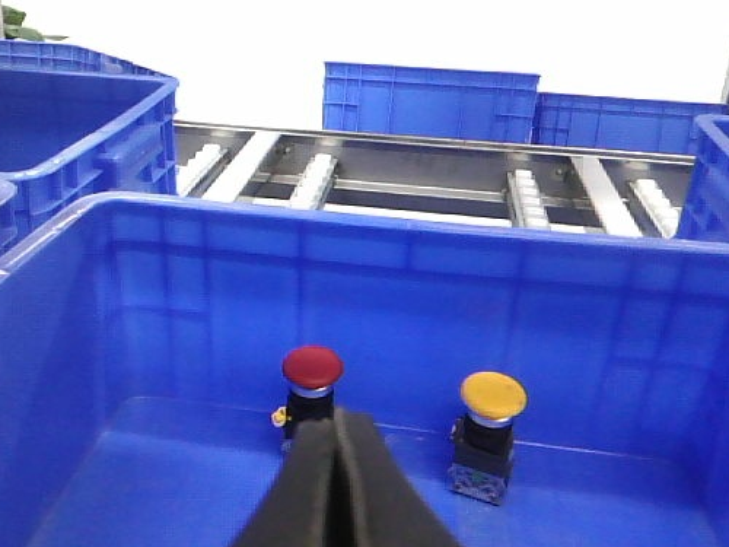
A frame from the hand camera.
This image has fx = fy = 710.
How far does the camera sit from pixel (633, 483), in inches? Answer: 18.3 inches.
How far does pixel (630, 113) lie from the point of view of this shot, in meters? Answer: 1.396 meters.
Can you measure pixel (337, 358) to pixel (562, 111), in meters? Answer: 1.104 meters.
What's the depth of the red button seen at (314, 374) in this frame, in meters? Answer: 0.429 meters.
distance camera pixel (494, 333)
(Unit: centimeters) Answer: 45.6 centimeters.
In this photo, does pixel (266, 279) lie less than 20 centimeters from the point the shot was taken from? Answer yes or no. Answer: No.
